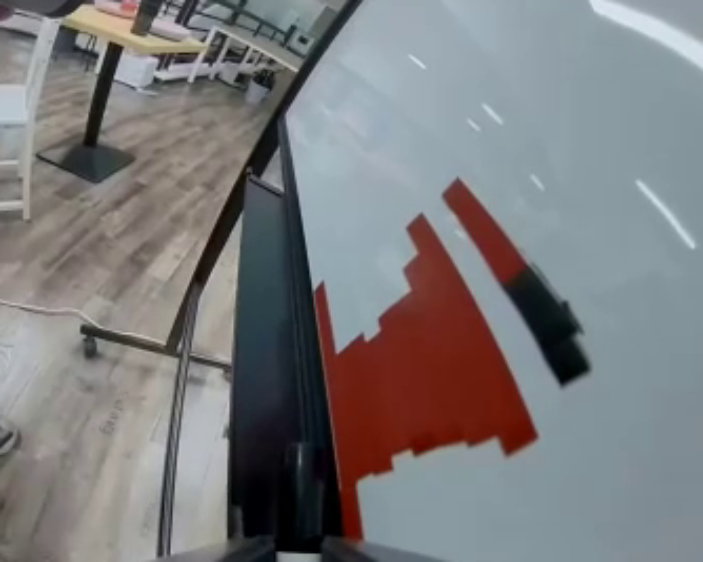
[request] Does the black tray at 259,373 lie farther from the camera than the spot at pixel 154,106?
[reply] no
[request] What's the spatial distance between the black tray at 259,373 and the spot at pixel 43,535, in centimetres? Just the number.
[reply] 88.2
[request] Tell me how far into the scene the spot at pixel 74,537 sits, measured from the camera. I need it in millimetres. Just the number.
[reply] 414
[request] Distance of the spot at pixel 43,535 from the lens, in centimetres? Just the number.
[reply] 36.7
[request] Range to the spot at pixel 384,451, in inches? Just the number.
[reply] 4.4
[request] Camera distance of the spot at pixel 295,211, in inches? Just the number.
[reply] 11.6
